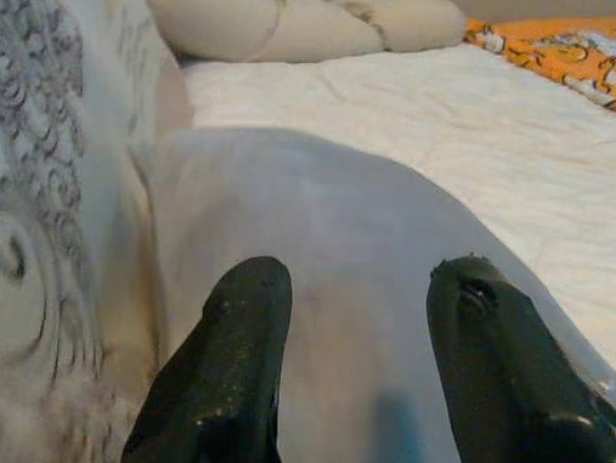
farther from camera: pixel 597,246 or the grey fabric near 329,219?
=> Pixel 597,246.
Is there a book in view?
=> No.
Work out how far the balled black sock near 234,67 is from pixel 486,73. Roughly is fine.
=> Not visible.
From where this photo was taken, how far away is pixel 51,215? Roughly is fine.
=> 18 cm.
